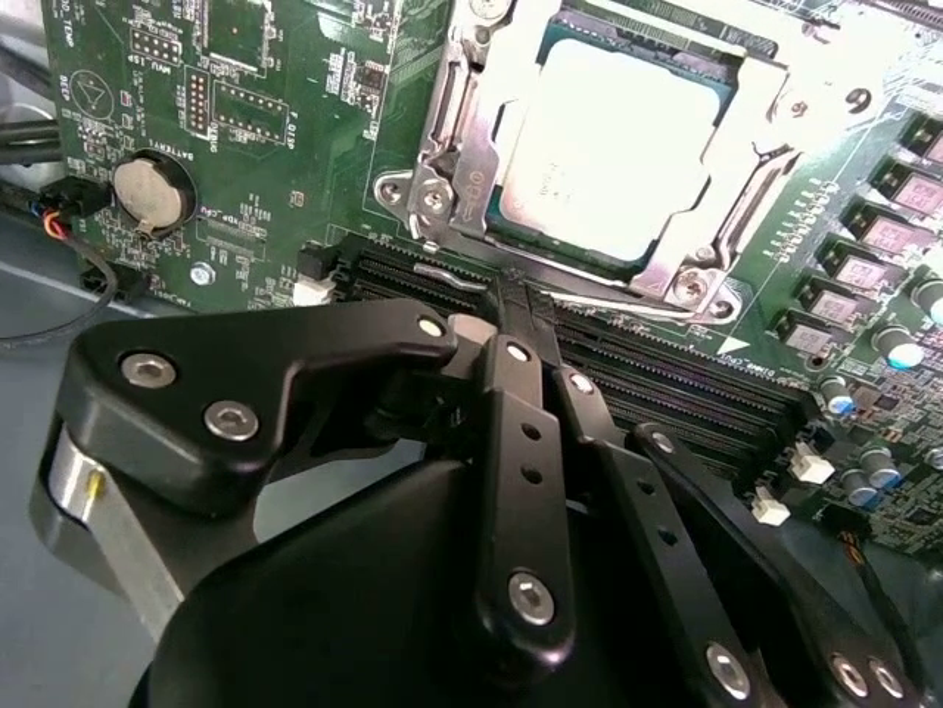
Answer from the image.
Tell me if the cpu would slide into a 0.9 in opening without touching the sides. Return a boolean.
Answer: false
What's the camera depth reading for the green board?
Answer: Relative to the camera, the green board sits at a depth of 5.8 in.
